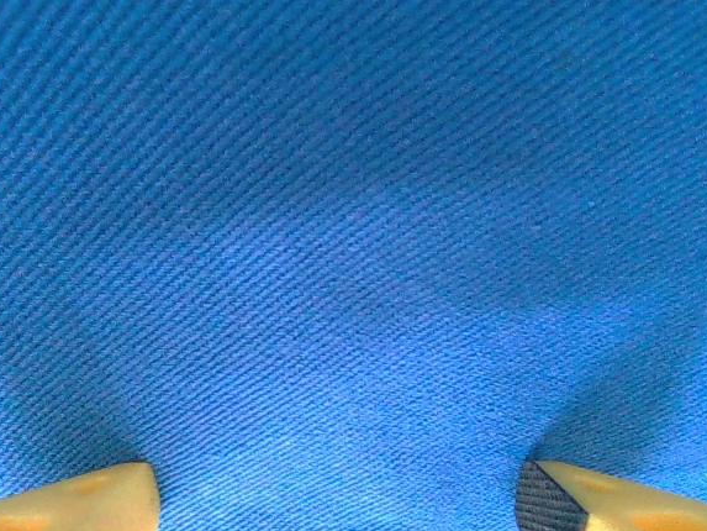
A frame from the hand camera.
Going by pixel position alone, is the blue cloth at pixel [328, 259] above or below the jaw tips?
Above.
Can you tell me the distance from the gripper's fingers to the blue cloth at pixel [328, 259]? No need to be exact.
Approximately 5 centimetres.
